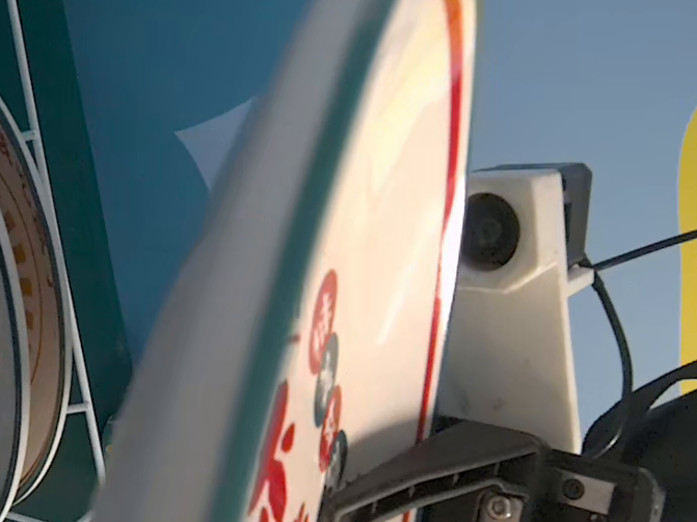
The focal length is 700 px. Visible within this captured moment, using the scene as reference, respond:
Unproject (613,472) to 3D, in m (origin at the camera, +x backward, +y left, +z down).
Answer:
(-0.208, -0.069, 0.055)

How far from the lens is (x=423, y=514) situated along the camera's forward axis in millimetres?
195

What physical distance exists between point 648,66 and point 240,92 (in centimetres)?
34.6

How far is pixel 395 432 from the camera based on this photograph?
7.24 inches

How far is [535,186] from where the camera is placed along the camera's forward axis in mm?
217

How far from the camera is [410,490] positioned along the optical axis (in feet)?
0.595

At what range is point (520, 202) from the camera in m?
0.218

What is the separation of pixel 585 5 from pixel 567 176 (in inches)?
20.14

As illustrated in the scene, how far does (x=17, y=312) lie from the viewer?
0.706 ft

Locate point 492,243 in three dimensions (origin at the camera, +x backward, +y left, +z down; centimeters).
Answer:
(-22.3, -3.9, -0.2)

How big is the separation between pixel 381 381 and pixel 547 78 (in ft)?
1.903

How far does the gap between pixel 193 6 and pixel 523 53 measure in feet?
0.998

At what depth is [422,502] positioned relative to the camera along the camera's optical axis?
0.181 metres

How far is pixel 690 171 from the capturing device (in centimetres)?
69.8

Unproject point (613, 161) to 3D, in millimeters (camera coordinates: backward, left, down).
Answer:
(-702, -214, -71)

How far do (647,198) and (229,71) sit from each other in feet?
1.277

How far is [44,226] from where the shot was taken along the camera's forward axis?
232mm
